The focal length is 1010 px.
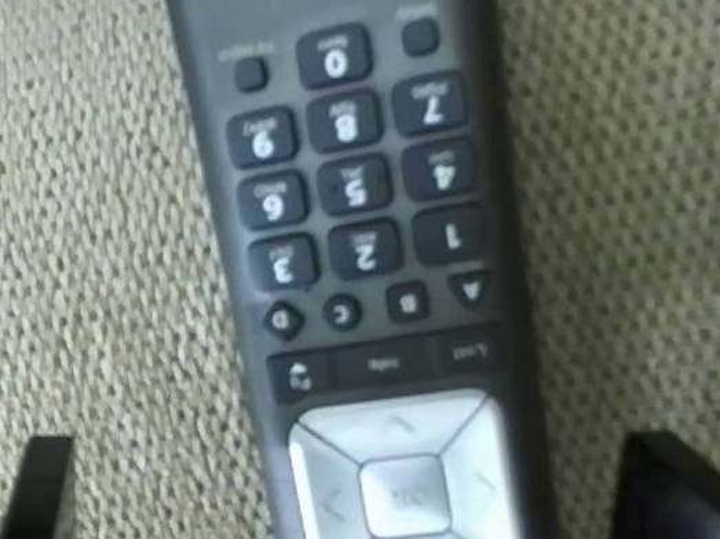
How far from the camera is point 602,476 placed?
0.183 meters

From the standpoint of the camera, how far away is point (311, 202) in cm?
15.9

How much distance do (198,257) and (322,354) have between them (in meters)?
0.037

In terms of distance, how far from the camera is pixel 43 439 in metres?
0.144

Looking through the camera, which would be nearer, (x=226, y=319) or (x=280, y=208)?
(x=280, y=208)

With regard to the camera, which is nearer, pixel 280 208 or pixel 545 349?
pixel 280 208

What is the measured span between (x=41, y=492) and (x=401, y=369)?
5.9 centimetres

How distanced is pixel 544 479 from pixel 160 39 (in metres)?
0.108

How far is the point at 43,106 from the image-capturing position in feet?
0.639

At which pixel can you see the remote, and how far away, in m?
(354, 153), 0.158 m

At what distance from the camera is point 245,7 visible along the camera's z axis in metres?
0.156

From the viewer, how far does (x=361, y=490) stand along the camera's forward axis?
0.163m

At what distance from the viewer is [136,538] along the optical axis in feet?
0.618

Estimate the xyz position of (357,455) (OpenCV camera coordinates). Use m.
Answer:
(-0.001, 0.030, 0.162)

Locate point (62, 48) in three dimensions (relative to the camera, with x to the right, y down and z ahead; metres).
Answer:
(-0.060, -0.045, 0.200)

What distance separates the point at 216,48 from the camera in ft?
0.515

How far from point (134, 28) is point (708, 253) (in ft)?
0.366
